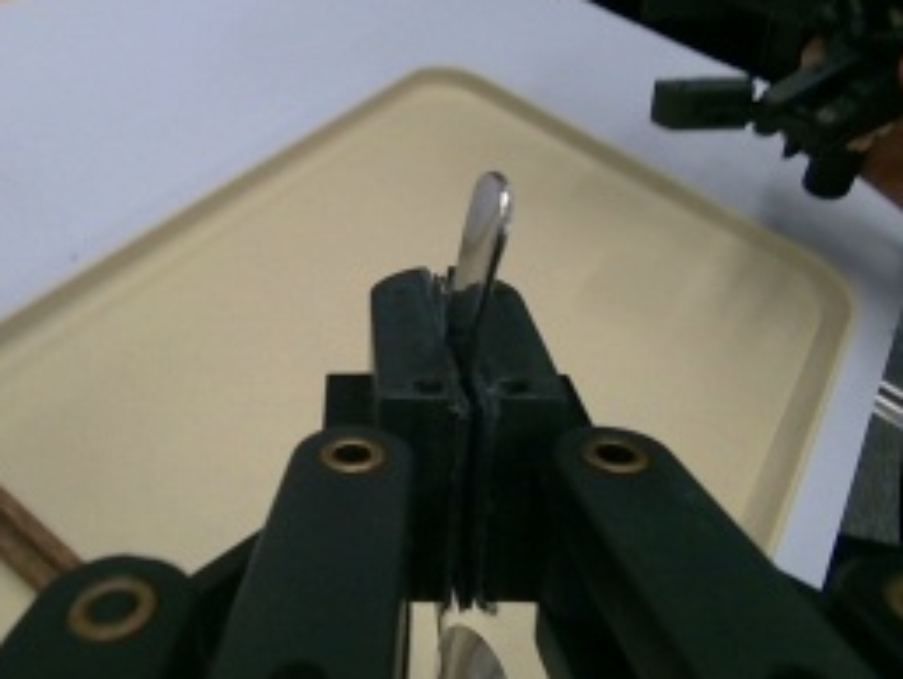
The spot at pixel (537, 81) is 0.0in above the table.
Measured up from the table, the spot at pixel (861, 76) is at 4.3in.
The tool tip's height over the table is 6.1in.
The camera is 9.4in above the table.
